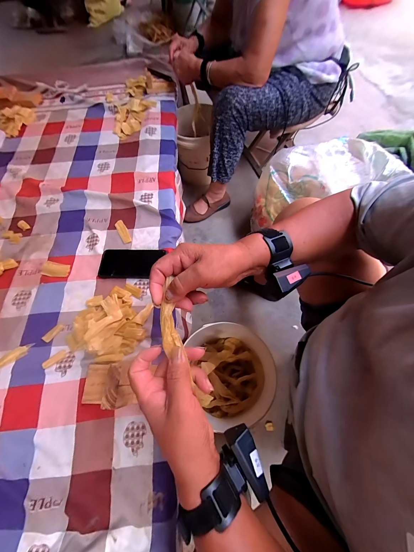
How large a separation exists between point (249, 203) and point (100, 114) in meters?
0.682

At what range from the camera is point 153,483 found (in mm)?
370

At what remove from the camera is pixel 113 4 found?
1.607 m

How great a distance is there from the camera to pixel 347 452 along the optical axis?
24.4cm

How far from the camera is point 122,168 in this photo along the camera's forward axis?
68.2cm

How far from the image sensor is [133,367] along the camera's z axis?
0.267 metres

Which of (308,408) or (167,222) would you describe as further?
(167,222)

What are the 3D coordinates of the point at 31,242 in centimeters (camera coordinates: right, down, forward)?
(-46.8, -9.0, 58.9)

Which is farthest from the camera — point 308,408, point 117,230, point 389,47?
point 389,47

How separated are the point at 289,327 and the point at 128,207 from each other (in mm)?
687

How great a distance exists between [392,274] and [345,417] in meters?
0.183

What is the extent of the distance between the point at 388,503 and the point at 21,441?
55.8 cm

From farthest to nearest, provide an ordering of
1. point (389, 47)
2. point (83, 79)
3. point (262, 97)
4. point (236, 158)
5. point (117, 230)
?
point (389, 47) → point (83, 79) → point (236, 158) → point (262, 97) → point (117, 230)

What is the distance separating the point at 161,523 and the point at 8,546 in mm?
245

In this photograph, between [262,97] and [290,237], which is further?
[262,97]

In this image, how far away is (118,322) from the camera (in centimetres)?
47.9

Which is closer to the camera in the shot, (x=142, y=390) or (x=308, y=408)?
(x=142, y=390)

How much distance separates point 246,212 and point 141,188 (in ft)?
1.794

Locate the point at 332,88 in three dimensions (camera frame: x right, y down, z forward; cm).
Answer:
(44.1, -65.7, 77.4)

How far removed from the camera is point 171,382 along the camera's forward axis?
24.8 centimetres

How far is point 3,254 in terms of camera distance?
58.0 cm

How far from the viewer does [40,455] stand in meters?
0.395

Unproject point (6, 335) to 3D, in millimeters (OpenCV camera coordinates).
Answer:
(-447, 133, 491)
